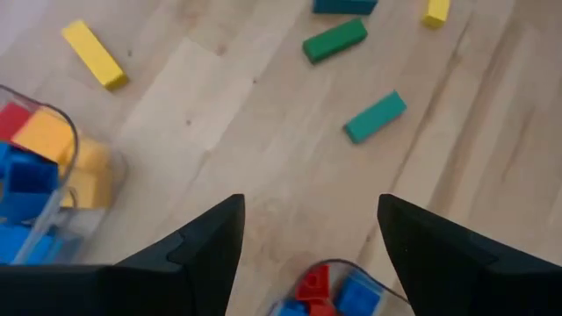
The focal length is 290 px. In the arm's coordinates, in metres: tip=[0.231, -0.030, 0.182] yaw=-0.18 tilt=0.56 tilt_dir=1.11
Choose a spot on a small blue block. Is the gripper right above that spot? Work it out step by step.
Small blue block: at (357, 298)
Where the gripper would land: (262, 212)
Gap right in the image ≈ 0.090 m
Gap up in the image ≈ -0.081 m
Image right, in the arm's axes = (cos(yaw), sin(yaw)) = (cos(-0.18), sin(-0.18)) = (0.984, -0.179)
Image up, in the arm's axes = (-sin(yaw), cos(yaw)) = (0.179, 0.984)
Move = gap right * image right + gap up * image up = 0.090 * (0.984, -0.179) + (-0.081) * (0.179, 0.984) = (0.074, -0.096) m
New position = tip + move = (0.231, -0.030) + (0.074, -0.096) = (0.305, -0.126) m
Distance to move = sqrt(0.074^2 + (-0.096)^2) = 0.121 m
Lined up (within 0.02 m)? 0.121 >= 0.02, so no
